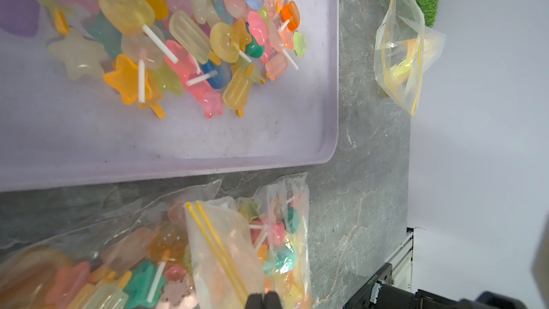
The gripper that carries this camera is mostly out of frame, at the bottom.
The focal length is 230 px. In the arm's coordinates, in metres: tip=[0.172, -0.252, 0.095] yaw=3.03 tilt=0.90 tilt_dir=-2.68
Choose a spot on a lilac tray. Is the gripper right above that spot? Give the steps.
Lilac tray: pixel (22, 129)
Where the gripper would land: (189, 269)
Error right in the image ≈ -0.065 m
Error up in the image ≈ 0.069 m
Image right, in the arm's axes = (cos(yaw), sin(yaw)) = (cos(3.03), sin(3.03)) = (-0.994, 0.111)
Image up, in the arm's axes = (-sin(yaw), cos(yaw)) = (-0.111, -0.994)
Move = error right × image right + error up × image up = -0.065 × (-0.994, 0.111) + 0.069 × (-0.111, -0.994) = (0.057, -0.076) m
Goal = tip + move = (0.172, -0.252) + (0.057, -0.076) = (0.229, -0.328) m
Length of the move = √(0.057² + (-0.076)²) = 0.095 m
Lined up (within 0.02 m)? 0.095 ≥ 0.02, so no
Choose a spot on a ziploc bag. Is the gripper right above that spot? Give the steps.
Ziploc bag: pixel (408, 43)
Where the gripper would land: (189, 269)
Error right in the image ≈ 0.352 m
Error up in the image ≈ 0.229 m
Image right, in the arm's axes = (cos(yaw), sin(yaw)) = (cos(3.03), sin(3.03)) = (-0.994, 0.111)
Image up, in the arm's axes = (-sin(yaw), cos(yaw)) = (-0.111, -0.994)
Move = error right × image right + error up × image up = 0.352 × (-0.994, 0.111) + 0.229 × (-0.111, -0.994) = (-0.375, -0.189) m
Goal = tip + move = (0.172, -0.252) + (-0.375, -0.189) = (-0.203, -0.441) m
Length of the move = √((-0.375)² + (-0.189)²) = 0.420 m
Lined up (within 0.02 m)? 0.420 ≥ 0.02, so no
